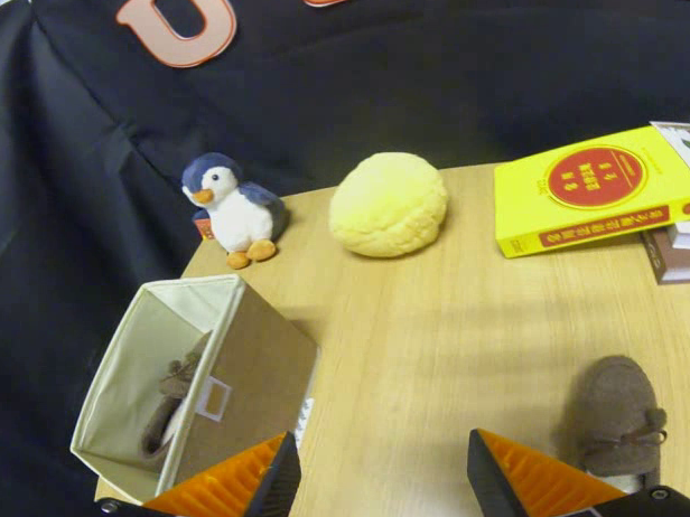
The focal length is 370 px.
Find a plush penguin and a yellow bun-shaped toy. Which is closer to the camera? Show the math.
Plush penguin: at (248, 213), depth: about 57.4 cm
Yellow bun-shaped toy: at (392, 196), depth: about 44.3 cm
Depths: 44.3 < 57.4
Answer: yellow bun-shaped toy
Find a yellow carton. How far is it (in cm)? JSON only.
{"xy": [600, 188], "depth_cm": 37.6}
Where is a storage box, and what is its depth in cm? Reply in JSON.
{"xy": [258, 362], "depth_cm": 34.4}
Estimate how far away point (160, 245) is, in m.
0.933
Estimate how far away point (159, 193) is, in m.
0.877
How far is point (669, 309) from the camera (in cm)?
32.4
